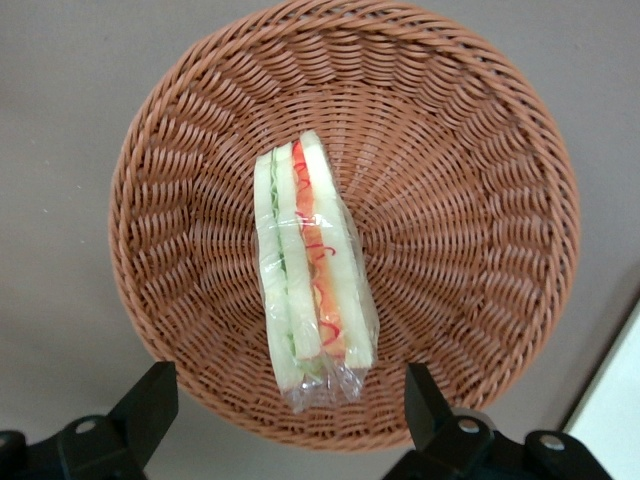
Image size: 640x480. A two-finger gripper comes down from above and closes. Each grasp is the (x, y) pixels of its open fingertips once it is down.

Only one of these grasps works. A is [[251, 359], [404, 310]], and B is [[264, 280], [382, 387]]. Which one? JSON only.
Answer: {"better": "A", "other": "slips"}

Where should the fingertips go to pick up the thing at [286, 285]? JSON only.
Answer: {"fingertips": [[249, 345], [394, 283]]}

